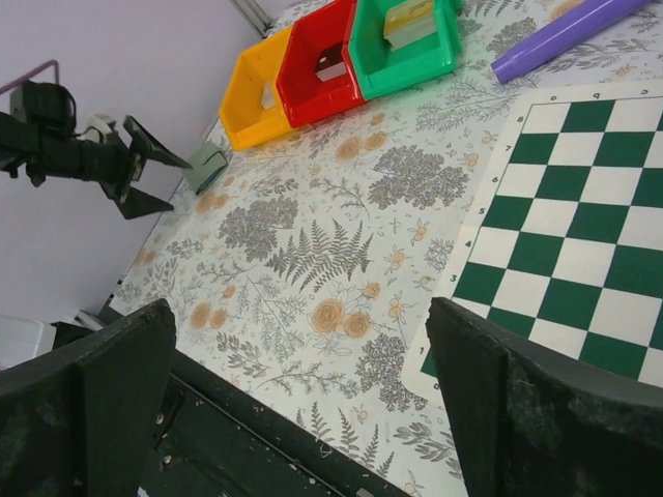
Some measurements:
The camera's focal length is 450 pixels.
From the lens, the surface at (540, 130) is about four hundred fifty-three millimetres away.
Along the camera's viewing axis, the surface at (638, 41) is four hundred forty-three millimetres out.
The picture puts the surface at (492, 374) at a depth of one hundred one millimetres.
Seen from the camera, the surface at (610, 337) lies at a depth of three hundred thirty-five millimetres.
Measured from the camera, the closer of the surface at (374, 319) and the surface at (406, 115) is the surface at (374, 319).
